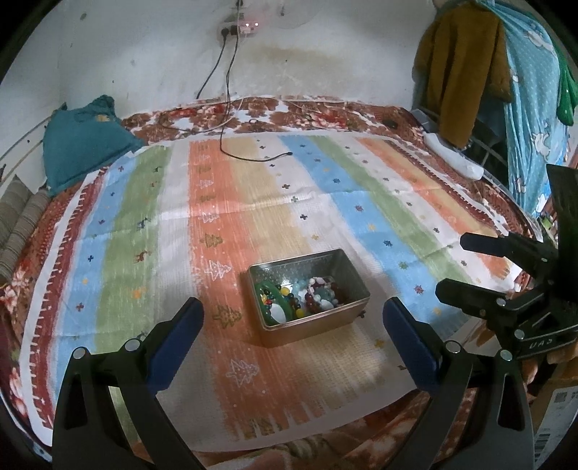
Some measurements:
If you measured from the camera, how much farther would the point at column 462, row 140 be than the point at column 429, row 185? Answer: 167 millimeters
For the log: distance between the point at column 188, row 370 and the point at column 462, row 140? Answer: 1389 millimeters
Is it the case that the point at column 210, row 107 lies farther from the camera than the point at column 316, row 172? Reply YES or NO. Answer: YES
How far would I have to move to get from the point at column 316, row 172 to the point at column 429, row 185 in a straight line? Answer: 432 millimeters
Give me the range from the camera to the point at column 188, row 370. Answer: 218 millimeters
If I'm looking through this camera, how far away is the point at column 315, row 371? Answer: 242 millimeters
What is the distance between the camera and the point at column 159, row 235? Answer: 367 millimeters
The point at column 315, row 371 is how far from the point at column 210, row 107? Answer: 1065 millimeters
